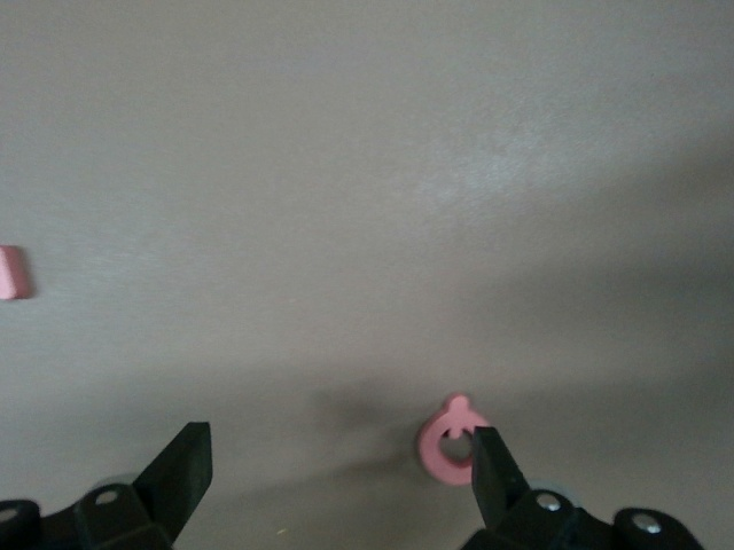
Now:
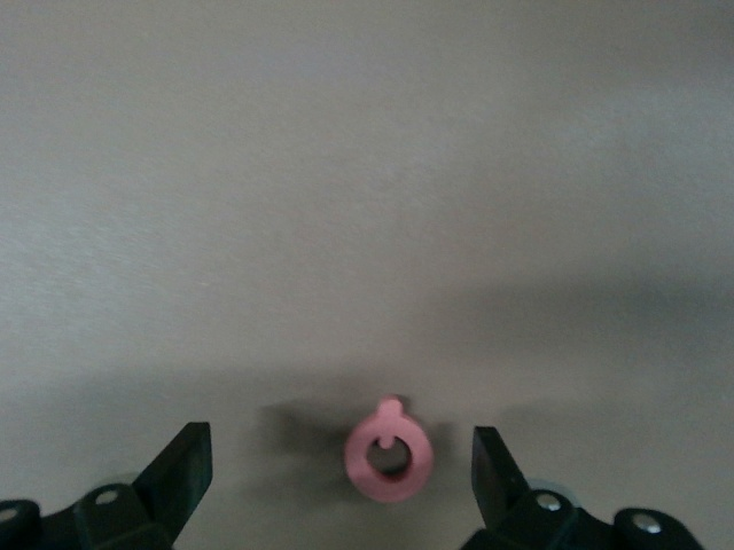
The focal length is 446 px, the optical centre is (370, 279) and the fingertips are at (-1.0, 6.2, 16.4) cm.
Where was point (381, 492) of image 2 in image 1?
[452, 476]
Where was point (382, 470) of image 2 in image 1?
[453, 458]
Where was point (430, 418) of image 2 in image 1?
[492, 411]
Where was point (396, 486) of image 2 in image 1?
[465, 471]
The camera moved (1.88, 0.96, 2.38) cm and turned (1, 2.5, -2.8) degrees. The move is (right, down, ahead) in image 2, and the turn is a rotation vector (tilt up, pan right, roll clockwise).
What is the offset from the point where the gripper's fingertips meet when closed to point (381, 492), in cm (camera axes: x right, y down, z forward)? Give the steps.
In image 1: (452, 476)
Lens distortion: small
Corrected for the turn = (452, 476) rotated by (-1, -2.5, 2.8) degrees = (423, 487)
Shift in x = 423 − 381 = 42 px
Pixels from centre = 423 − 370 = 53 px
Depth = (focal length × move right − pixels from centre × move ahead) ÷ shift = (446 × 1.88 − 53 × 2.38) ÷ 42 = (838.48 − 126.14) ÷ 42 = 712.34 ÷ 42 = 17.0 cm
Right of the camera = (x − centre x) × depth ÷ focal length = (381 − 370) × 17.0 ÷ 446 = 0.4 cm
Down from the camera = (y − centre y) × depth ÷ focal length = (492 − 279) × 17.0 ÷ 446 = 8.1 cm
From the fingertips = (right, down, depth) − fingertips = (0.4, 8.1, 17.0) − (-1.0, 6.2, 16.4) = (1.4, 1.9, 0.6) cm
If I closed now, would that point be between the fingertips? no
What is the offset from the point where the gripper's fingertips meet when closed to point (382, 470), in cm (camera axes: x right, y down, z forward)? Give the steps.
In image 1: (453, 458)
Lens distortion: small
Corrected for the turn = (453, 458) rotated by (-1, -2.5, 2.8) degrees = (425, 469)
Shift in x = 425 − 382 = 43 px
Pixels from centre = 425 − 370 = 55 px
Depth = (focal length × move right − pixels from centre × move ahead) ÷ shift = (446 × 1.88 − 55 × 2.38) ÷ 43 = (838.48 − 130.9) ÷ 43 = 707.58 ÷ 43 = 16.5 cm
Right of the camera = (x − centre x) × depth ÷ focal length = (382 − 370) × 16.5 ÷ 446 = 0.4 cm
Down from the camera = (y − centre y) × depth ÷ focal length = (470 − 279) × 16.5 ÷ 446 = 7.1 cm
From the fingertips = (right, down, depth) − fingertips = (0.4, 7.1, 16.5) − (-1.0, 6.2, 16.4) = (1.4, 0.9, 0.1) cm
If I closed now, would that point be between the fingertips? yes
